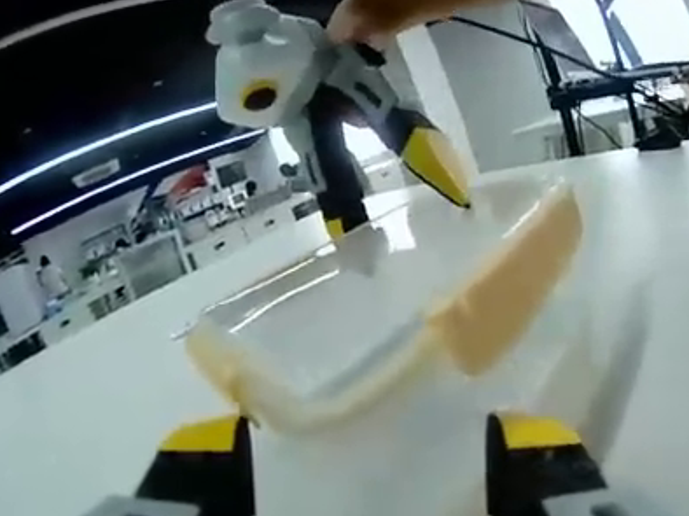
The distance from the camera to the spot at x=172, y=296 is 31.3 inches.
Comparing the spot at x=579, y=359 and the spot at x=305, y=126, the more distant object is the spot at x=305, y=126.
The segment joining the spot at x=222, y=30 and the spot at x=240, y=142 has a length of 245.9 inches.
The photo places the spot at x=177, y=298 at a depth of 29.7 inches.
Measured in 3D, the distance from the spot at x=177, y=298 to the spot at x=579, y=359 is 30.4 inches.
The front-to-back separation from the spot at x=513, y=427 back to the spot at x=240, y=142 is 230.1 inches.
